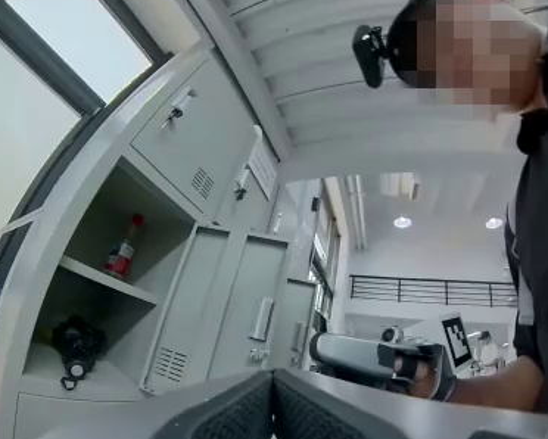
[INFO] pixel (364,192) z-depth (centimetres): 520.3
[INFO] camera range to the umbrella near (75,345) (centimetres): 31.8
[INFO] pixel (149,260) z-depth (centimetres): 59.3
[INFO] depth at pixel (352,180) (centimetres): 495.0
[INFO] distance from camera to pixel (330,342) (centimetres): 17.9
